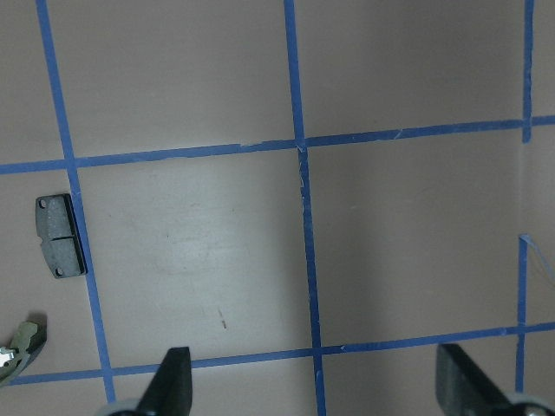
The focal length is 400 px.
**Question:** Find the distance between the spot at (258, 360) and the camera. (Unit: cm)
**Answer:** 46.5 cm

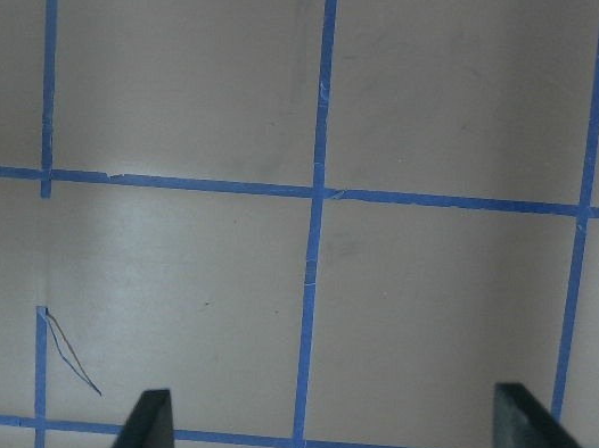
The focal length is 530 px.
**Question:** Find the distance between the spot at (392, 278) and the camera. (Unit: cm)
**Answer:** 48.7 cm

